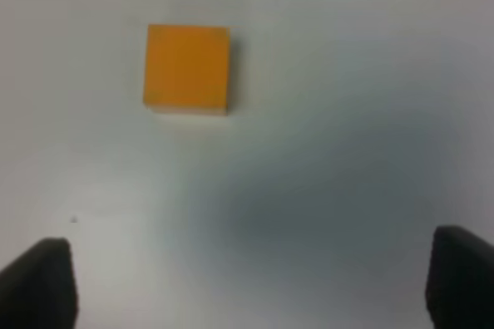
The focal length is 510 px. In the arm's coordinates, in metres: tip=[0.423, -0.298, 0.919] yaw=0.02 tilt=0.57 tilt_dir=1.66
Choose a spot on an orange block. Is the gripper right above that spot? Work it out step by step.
Orange block: pixel (188, 67)
Spot straight below the gripper: (235, 233)
Error right in the picture ≈ -0.023 m
Error up in the picture ≈ 0.082 m
Picture right, in the arm's axes = (cos(yaw), sin(yaw)) = (cos(0.02), sin(0.02)) = (1.000, 0.020)
Picture up, in the arm's axes = (-sin(yaw), cos(yaw)) = (-0.020, 1.000)
Move = error right × picture right + error up × picture up = -0.023 × (1.000, 0.020) + 0.082 × (-0.020, 1.000) = (-0.025, 0.082) m
Goal = tip + move = (0.423, -0.298) + (-0.025, 0.082) = (0.398, -0.216) m
Distance to move = √((-0.025)² + 0.082²) = 0.086 m
Lined up (within 0.02 m)? 0.086 ≥ 0.02, so no
